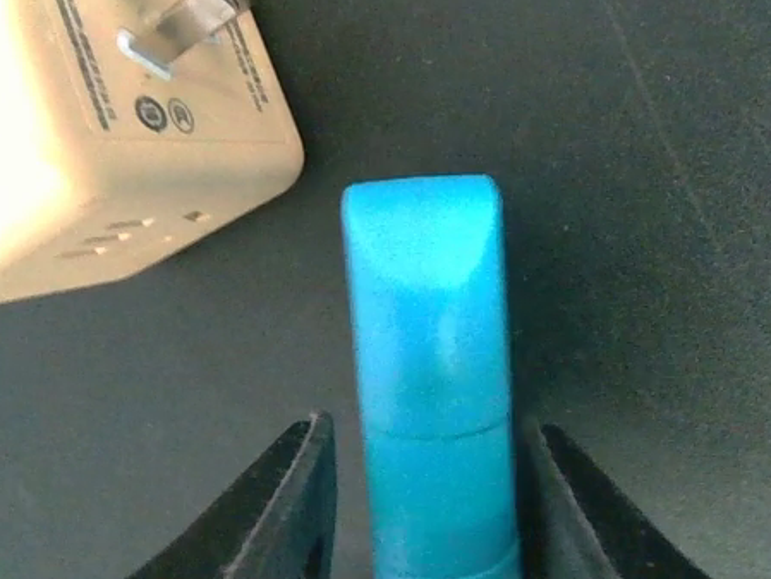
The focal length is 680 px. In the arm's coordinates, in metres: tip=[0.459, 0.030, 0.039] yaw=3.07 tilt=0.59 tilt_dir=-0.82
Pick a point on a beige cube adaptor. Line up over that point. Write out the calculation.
Beige cube adaptor: at (79, 107)
Going straight down, the gripper lands at: (497, 402)
Offset right in the image ≈ -0.039 m
Offset up in the image ≈ 0.048 m
Image right, in the arm's axes = (cos(yaw), sin(yaw)) = (cos(3.07), sin(3.07)) = (-0.997, 0.072)
Image up, in the arm's axes = (-sin(yaw), cos(yaw)) = (-0.072, -0.997)
Move = offset right × image right + offset up × image up = -0.039 × (-0.997, 0.072) + 0.048 × (-0.072, -0.997) = (0.035, -0.051) m
New position = tip + move = (0.459, 0.030) + (0.035, -0.051) = (0.494, -0.021) m
Length of the move = √(0.035² + (-0.051)²) = 0.062 m
Lined up before moving (within 0.02 m)? 0.062 ≥ 0.02, so no
